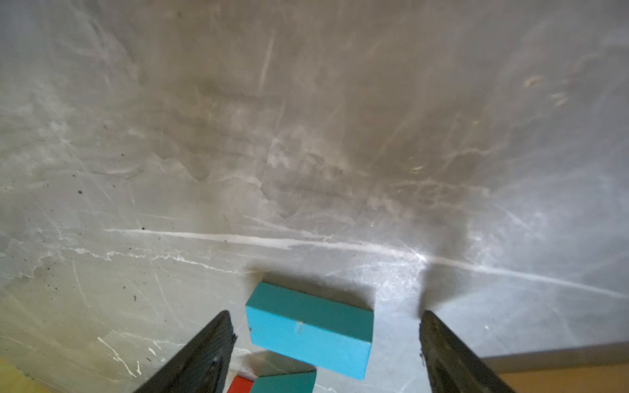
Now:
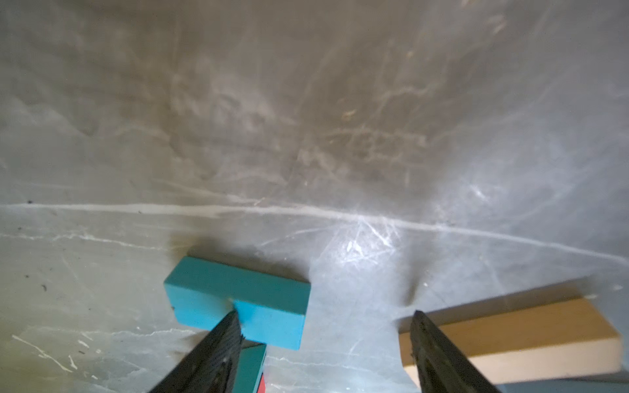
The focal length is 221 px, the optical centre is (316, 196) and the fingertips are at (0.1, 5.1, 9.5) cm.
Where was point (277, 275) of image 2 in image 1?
[342, 303]
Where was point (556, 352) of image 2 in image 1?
out of view
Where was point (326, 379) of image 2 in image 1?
out of view
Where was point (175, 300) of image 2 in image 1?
[252, 322]
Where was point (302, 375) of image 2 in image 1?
out of view
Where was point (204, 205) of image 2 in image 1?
[280, 238]
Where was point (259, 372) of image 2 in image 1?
out of view
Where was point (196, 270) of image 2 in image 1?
[270, 294]
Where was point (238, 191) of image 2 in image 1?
[311, 228]
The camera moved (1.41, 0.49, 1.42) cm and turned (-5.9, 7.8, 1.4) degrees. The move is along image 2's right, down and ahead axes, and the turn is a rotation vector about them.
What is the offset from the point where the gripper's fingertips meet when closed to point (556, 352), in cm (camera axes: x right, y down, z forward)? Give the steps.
Match in image 1: out of view, so can't triangulate
Depth: about 8.3 cm
Right of the camera: about 9.0 cm
Down from the camera: about 5.5 cm
From the fingertips = (right, down, depth) - fingertips = (9.0, 5.5, 8.3) - (0.1, 5.1, 9.5) = (8.9, 0.4, -1.2) cm
Between the fingers? no
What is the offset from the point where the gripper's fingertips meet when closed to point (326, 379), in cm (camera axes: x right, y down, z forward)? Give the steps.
Match in image 1: out of view, so can't triangulate
Depth: about 15.3 cm
Right of the camera: about 0.7 cm
Down from the camera: about 11.9 cm
From the fingertips = (right, down, depth) - fingertips = (0.7, 11.9, 15.3) - (0.1, 5.1, 9.5) = (0.6, 6.8, 5.8) cm
Between the fingers? no
